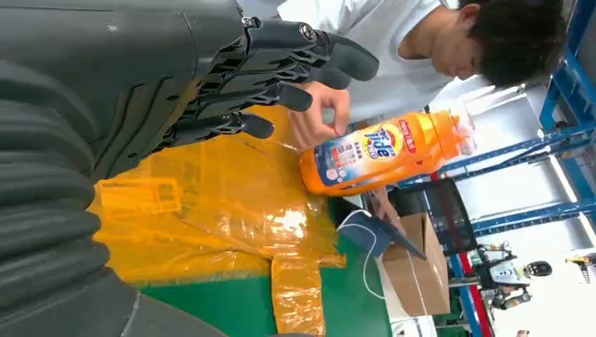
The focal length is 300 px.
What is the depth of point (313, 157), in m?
0.482
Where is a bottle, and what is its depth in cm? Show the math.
Pixel: (402, 147)
Endpoints: (302, 176), (473, 128)
Apparent span = sqrt((473 - 302)^2 + (176 - 128)^2) = 178 px
Real span: about 26.2 cm
Depth = focal length * real span / apparent span = 300 * 26.2 / 178 = 44.2 cm
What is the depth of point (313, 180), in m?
0.478
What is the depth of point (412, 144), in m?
0.448
